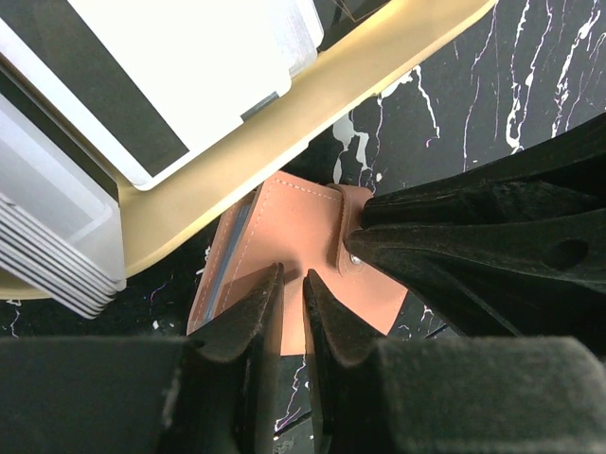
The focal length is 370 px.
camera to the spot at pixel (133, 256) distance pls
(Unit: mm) Around 86 millimetres
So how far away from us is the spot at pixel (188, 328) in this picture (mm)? Around 154 millimetres
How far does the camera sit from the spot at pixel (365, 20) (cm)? Around 12.7 centimetres
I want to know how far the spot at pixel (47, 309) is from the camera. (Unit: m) Around 0.121 metres
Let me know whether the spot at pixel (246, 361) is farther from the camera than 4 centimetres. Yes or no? Yes
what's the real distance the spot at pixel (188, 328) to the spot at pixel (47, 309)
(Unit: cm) Around 5.2 centimetres
